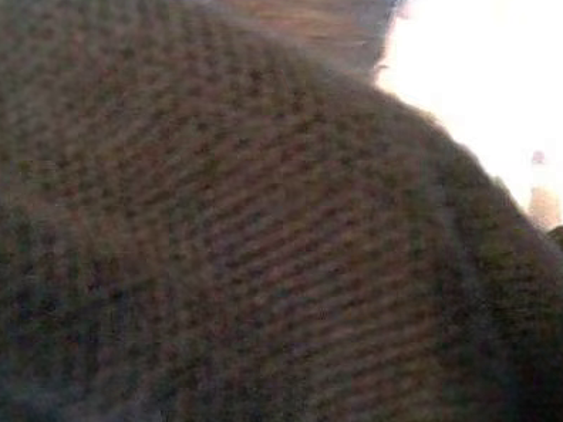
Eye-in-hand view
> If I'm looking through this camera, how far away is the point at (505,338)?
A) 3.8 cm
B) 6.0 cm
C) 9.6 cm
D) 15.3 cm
B) 6.0 cm
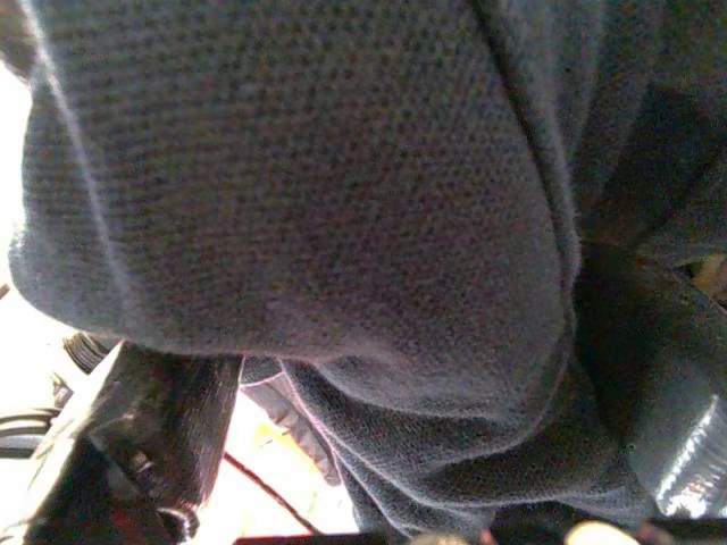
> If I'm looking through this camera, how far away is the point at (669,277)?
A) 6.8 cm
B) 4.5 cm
A) 6.8 cm
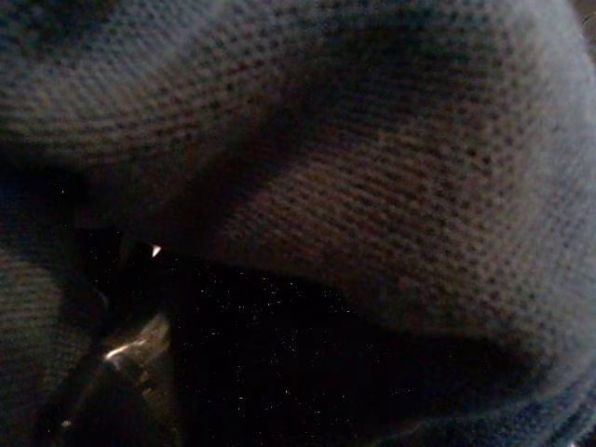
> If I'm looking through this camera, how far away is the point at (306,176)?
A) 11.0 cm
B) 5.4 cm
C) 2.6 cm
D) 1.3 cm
B) 5.4 cm
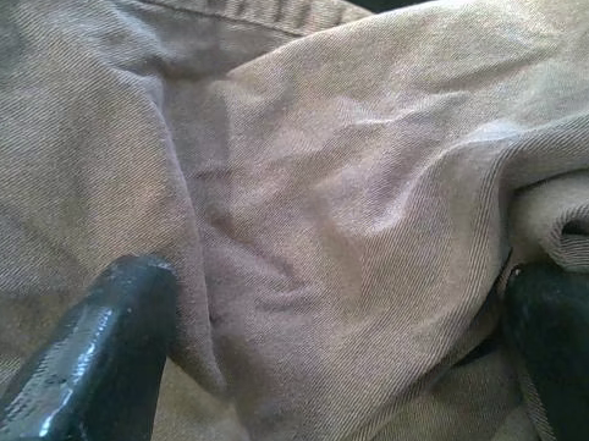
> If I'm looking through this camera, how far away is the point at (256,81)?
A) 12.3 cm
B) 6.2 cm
A) 12.3 cm
